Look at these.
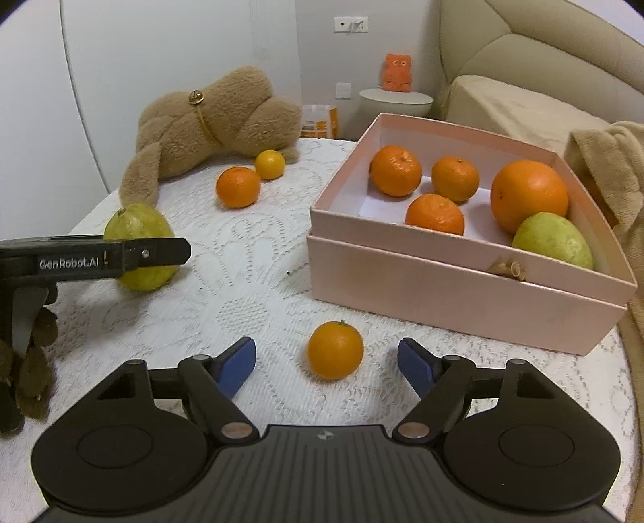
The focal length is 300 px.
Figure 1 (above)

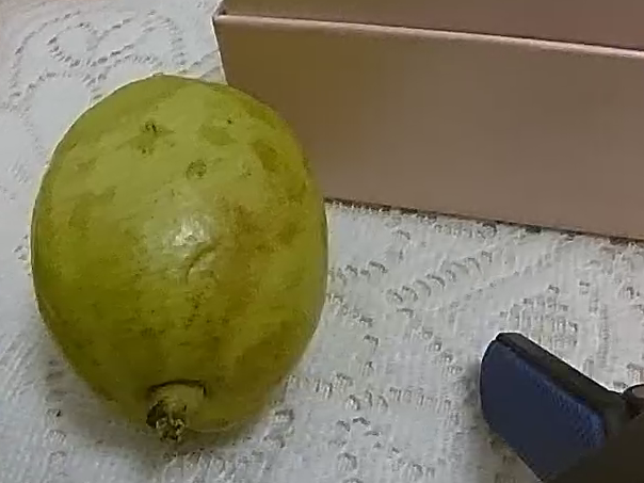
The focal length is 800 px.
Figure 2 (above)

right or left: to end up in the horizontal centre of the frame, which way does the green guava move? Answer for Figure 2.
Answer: right
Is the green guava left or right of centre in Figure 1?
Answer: right
